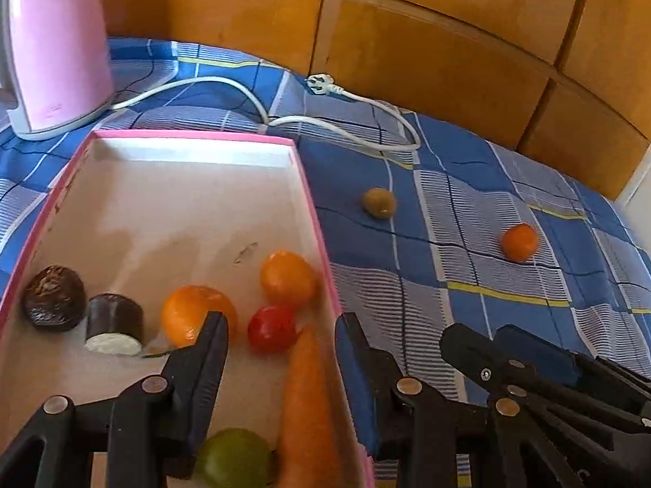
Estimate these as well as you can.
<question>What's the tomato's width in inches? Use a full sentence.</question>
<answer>From the image, the width of the tomato is estimated at 1.0 inches.</answer>
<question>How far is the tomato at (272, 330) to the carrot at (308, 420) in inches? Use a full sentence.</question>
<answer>In the real scene, the tomato and the carrot are separated by 2.0 inches, point to point.</answer>
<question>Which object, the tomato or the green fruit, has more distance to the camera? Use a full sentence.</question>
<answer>Between the green fruit and the tomato, the one that lies farther from the camera is the tomato.</answer>
